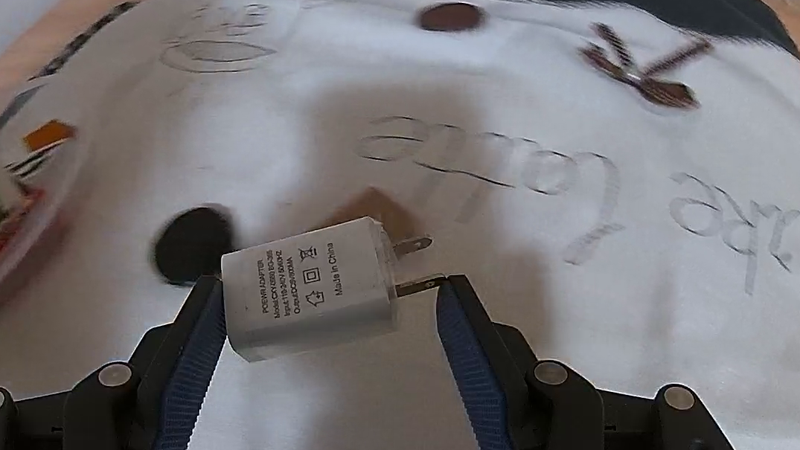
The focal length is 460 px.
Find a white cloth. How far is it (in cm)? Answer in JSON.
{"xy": [653, 248], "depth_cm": 15.6}
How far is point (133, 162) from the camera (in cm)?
26.6
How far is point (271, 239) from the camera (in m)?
0.206
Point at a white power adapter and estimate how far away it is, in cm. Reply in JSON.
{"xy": [318, 288], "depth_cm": 11.0}
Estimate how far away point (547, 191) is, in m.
0.190
